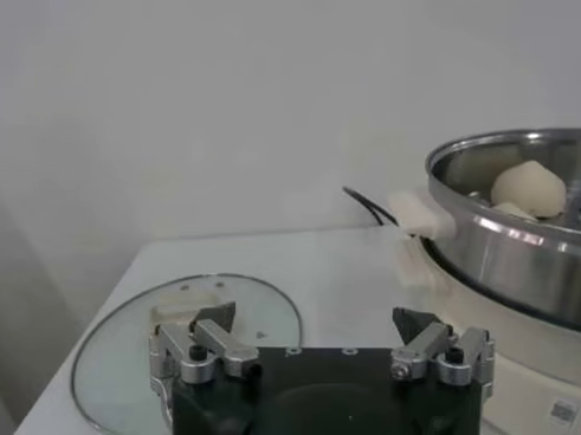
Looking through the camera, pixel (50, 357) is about 897 mm away.
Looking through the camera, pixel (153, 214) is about 735 mm away.
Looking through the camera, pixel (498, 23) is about 586 mm away.
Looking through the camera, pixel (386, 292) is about 564 mm away.
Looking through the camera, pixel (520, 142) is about 456 mm away.
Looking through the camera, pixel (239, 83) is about 632 mm away.
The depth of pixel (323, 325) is 515 mm.
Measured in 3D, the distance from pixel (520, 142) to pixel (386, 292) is 262 mm.
